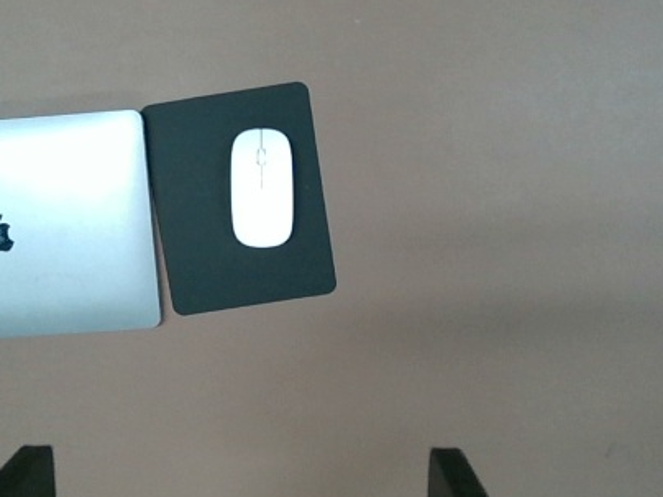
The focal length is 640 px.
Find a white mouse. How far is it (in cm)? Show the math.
Position in the image: (263, 159)
Opposite edges: (261, 128), (261, 246)
Span in the image = 246 - 128 = 118 px
Physical span: about 11.3 cm
Distance = focal length * physical span / span in the image = 640 * 11.3 / 118 = 61.3 cm
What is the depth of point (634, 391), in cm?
64.8
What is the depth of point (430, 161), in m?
0.62
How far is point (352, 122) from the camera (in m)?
0.61
